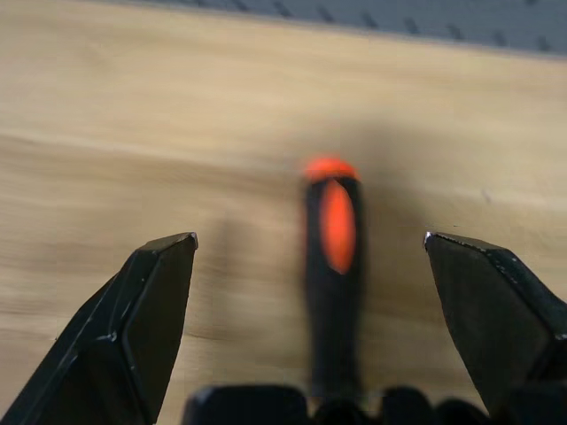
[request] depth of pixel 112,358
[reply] 6.0 centimetres
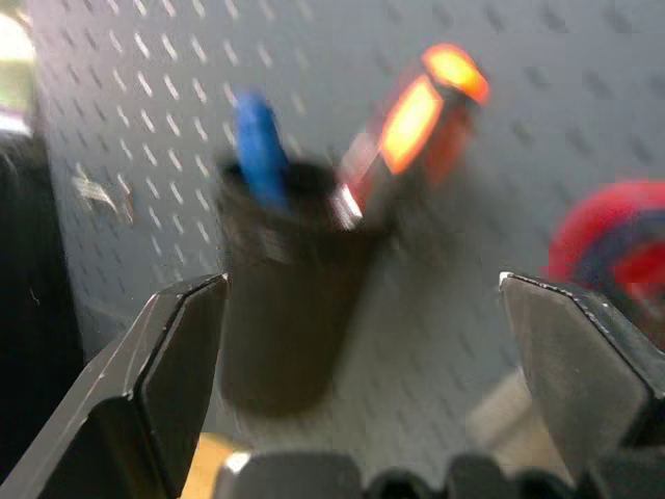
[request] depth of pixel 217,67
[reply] 24.6 centimetres
